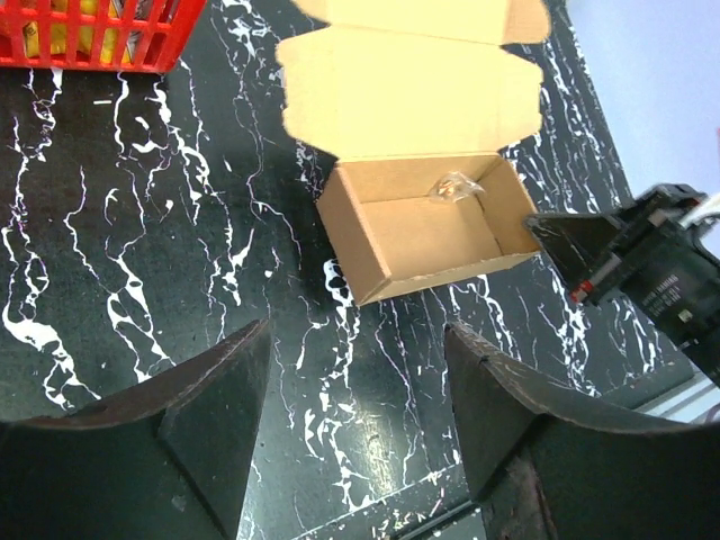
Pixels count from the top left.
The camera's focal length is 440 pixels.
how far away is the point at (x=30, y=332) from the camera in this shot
0.266 m

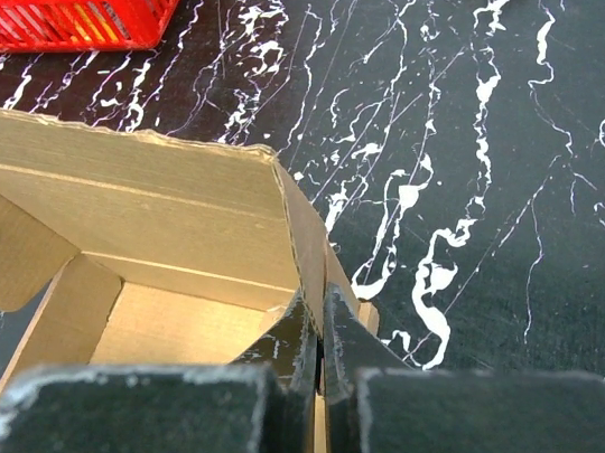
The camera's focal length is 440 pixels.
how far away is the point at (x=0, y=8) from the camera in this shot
0.403 m

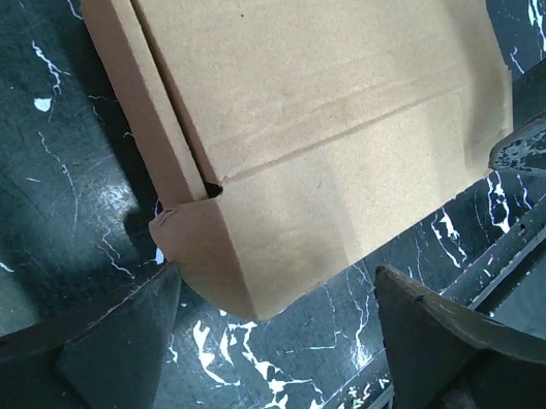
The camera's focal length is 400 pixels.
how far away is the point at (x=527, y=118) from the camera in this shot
0.227 m

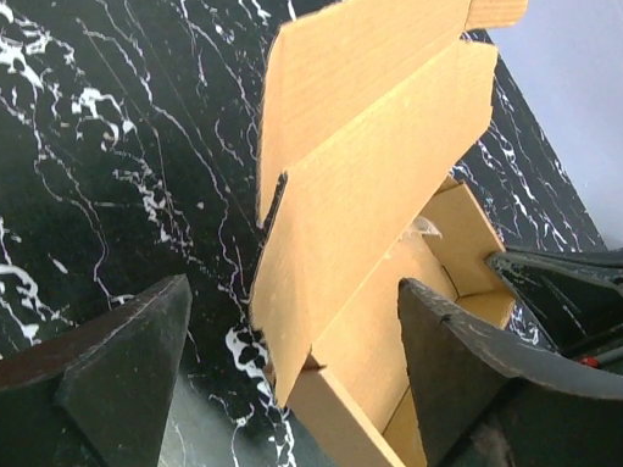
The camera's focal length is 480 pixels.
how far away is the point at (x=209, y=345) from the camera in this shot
0.313 m

